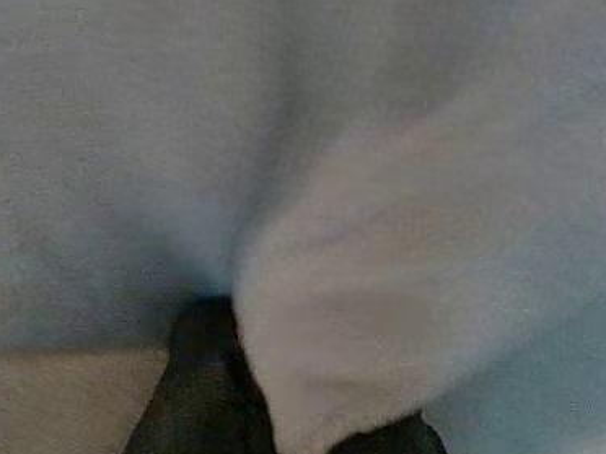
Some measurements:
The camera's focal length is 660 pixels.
what is distance of the fabric @ (349, 331) to the camera
Answer in cm. Format: JSON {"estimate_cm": 6.7}
Taking 10 centimeters as the threshold, is point (277, 391) beyond it from the camera? Format: JSON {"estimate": false}
Work out how far point (201, 257) is from point (206, 117). Answer in cm. Format: JSON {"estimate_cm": 1.7}
